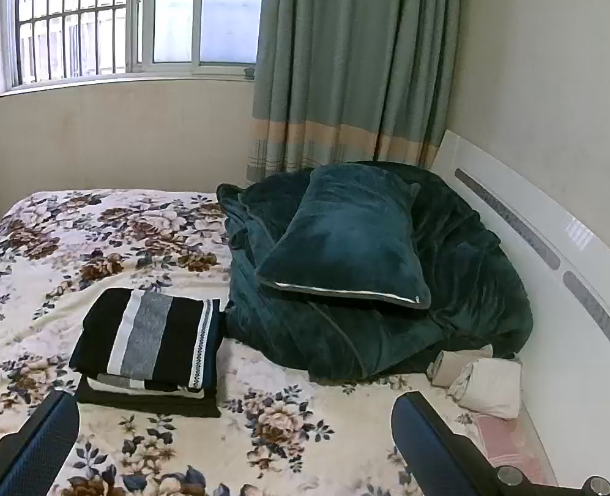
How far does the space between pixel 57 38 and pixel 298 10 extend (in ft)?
4.19

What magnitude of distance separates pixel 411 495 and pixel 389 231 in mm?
628

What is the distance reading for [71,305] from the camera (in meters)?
0.86

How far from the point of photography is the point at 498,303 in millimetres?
881

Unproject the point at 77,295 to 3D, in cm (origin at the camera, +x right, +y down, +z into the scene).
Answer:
(-62.6, 12.6, 90.0)

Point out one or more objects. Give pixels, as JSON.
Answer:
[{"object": "white headboard", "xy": [604, 329]}]

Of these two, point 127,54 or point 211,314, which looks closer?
point 211,314

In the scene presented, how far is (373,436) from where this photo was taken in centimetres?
74.6

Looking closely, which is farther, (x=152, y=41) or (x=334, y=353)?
(x=152, y=41)

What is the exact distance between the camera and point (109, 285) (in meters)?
0.97

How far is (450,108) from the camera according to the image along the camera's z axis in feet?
5.06

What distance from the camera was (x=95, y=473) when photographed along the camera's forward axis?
0.53m

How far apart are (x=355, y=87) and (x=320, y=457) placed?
4.608ft

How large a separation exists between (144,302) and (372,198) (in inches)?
27.25

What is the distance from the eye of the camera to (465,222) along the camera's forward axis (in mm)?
1108

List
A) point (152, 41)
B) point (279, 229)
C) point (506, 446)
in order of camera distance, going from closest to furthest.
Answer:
point (506, 446) < point (279, 229) < point (152, 41)

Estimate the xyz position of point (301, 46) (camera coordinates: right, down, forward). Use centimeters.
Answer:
(1.9, -83.1, 139.8)

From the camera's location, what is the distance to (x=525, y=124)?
103.7cm
